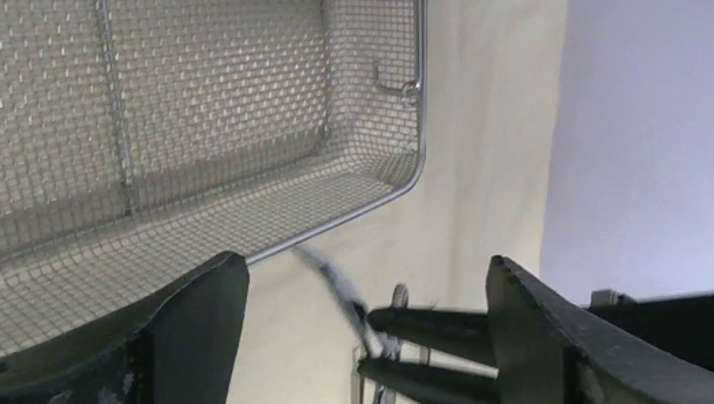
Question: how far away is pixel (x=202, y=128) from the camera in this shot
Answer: around 34.3cm

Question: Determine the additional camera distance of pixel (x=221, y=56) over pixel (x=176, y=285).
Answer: around 22.6cm

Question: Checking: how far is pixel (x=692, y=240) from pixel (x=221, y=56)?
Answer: around 64.0cm

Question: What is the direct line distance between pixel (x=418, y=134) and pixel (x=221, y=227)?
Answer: around 14.6cm

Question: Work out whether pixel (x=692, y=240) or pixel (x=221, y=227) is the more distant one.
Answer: pixel (x=692, y=240)

